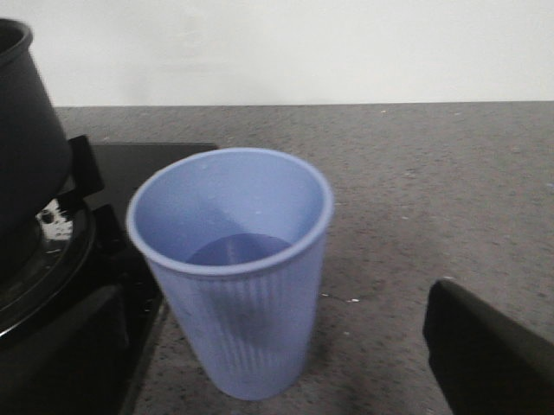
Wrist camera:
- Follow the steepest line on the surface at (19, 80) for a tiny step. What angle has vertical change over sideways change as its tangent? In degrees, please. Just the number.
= 88
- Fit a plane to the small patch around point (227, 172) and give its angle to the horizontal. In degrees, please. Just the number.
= 76
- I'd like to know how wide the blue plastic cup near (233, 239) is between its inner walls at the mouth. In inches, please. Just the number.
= 3
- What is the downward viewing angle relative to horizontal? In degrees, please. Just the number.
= 38
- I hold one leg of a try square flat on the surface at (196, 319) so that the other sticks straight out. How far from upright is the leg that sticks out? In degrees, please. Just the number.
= 84
